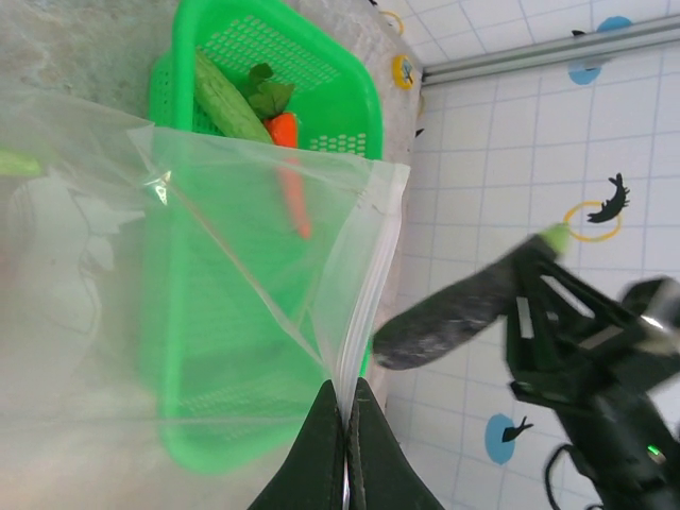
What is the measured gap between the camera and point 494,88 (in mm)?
779

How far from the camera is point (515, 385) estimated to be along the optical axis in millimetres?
289

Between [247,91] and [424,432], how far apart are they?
0.67m

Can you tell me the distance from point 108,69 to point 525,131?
66.8cm

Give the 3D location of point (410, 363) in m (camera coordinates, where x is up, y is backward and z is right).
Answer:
(-0.070, -0.273, 0.047)

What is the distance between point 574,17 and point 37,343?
0.80 m

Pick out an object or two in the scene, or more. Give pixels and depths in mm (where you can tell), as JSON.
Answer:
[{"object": "clear zip-top bag", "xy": [213, 266]}, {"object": "zipper strip", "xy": [372, 266]}, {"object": "green mesh basket", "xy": [361, 96]}, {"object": "green cucumber", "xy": [225, 98], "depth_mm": 369}]

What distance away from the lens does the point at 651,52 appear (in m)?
0.65

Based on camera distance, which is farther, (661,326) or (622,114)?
(622,114)

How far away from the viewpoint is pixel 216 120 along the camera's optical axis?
0.38 meters

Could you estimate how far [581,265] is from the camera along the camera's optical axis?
2.200 feet

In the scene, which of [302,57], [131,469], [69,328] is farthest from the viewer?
[302,57]

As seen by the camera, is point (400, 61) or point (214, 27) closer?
point (214, 27)

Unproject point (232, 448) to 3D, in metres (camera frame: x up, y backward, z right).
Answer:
(-0.154, -0.332, -0.085)

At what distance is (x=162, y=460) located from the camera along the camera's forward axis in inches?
15.09

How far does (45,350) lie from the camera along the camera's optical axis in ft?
0.98

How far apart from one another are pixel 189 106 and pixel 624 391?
0.31 meters

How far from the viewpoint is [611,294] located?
0.64 metres
